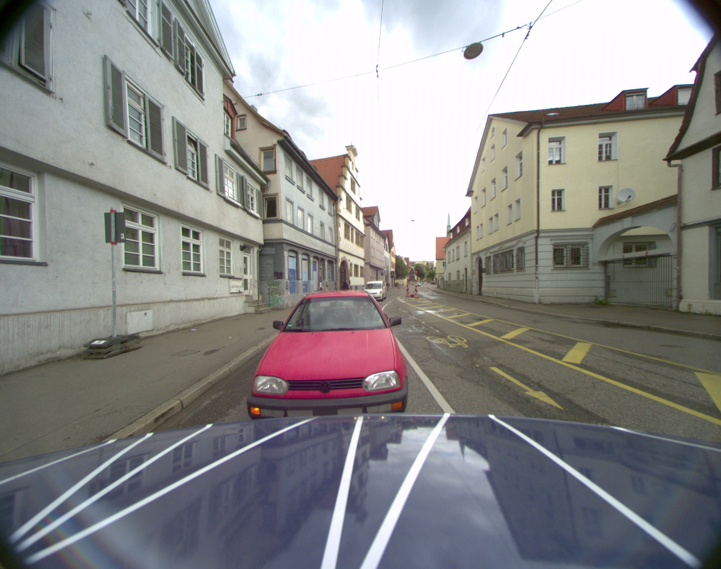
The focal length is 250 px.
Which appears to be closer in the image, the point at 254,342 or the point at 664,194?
the point at 254,342

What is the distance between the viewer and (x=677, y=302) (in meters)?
10.6

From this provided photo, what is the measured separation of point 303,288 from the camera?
17.1m

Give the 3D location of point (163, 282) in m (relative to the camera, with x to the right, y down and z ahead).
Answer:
(-5.74, -0.15, 7.35)

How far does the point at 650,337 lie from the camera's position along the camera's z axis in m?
7.43

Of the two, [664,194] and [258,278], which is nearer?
[258,278]

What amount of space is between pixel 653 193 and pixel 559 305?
8105mm

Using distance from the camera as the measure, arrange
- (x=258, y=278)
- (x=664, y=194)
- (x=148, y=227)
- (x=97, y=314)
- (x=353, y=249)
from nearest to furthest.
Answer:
1. (x=97, y=314)
2. (x=148, y=227)
3. (x=258, y=278)
4. (x=664, y=194)
5. (x=353, y=249)

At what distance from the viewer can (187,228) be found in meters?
8.42

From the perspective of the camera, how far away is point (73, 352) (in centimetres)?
496

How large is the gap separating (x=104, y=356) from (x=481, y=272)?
2738cm

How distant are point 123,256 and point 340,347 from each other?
674 cm

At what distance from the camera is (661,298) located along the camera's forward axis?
578 inches

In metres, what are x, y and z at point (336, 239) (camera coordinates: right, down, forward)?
(-2.40, -4.48, 23.81)

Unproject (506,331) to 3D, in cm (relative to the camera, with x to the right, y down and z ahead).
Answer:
(467, 142, 818)

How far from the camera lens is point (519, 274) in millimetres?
17511

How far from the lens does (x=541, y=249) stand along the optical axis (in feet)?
50.9

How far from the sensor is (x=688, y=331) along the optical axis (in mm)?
7777

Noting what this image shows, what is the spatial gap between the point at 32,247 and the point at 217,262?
213 inches

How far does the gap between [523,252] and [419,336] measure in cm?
1411

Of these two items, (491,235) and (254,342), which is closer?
(254,342)

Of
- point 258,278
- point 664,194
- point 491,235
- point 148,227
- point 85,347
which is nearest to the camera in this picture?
point 85,347

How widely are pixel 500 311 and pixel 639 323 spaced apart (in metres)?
5.54
